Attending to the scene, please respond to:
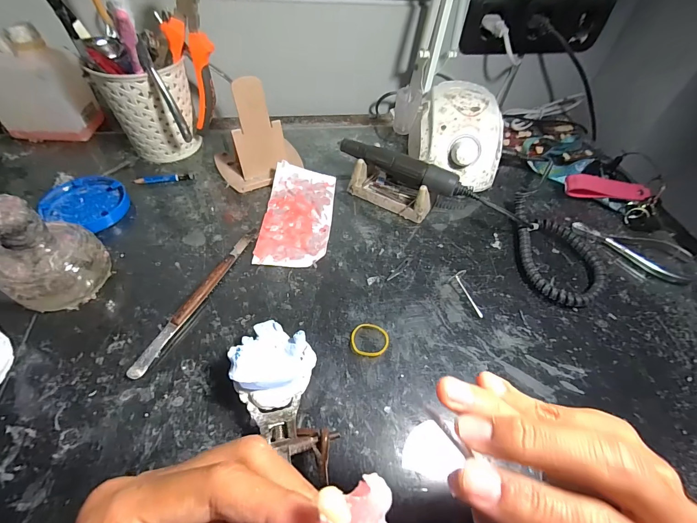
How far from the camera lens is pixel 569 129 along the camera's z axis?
53.1 centimetres

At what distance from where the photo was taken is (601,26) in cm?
50.2

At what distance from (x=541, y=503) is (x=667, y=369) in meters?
0.304

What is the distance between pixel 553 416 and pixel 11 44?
59.8cm

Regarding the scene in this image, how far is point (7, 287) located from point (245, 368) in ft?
0.671

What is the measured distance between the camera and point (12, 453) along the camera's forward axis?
0.229m

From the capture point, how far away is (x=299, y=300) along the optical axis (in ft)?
1.046

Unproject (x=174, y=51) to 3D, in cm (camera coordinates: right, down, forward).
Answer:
(-18.6, -22.6, 36.0)

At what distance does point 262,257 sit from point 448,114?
273 mm

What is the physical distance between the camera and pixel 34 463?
226 millimetres

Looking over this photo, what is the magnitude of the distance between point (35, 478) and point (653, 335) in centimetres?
51.2

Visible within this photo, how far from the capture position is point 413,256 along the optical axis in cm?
36.1

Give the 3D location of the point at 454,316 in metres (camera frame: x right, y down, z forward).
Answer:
(0.102, 0.052, 0.320)

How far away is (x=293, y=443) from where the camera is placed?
8.59 inches

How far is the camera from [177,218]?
37.3 centimetres

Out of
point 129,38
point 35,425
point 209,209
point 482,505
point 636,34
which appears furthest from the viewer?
point 636,34

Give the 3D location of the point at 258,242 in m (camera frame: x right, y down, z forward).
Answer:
(-0.095, -0.021, 0.355)

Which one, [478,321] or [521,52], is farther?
[521,52]

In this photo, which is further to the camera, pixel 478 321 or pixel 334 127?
pixel 334 127

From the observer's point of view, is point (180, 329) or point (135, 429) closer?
point (135, 429)

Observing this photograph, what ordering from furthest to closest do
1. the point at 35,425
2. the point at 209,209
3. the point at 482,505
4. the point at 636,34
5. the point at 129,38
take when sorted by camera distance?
1. the point at 636,34
2. the point at 209,209
3. the point at 129,38
4. the point at 35,425
5. the point at 482,505

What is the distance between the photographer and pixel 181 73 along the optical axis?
14.74 inches

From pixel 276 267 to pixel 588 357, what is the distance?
30.1 cm
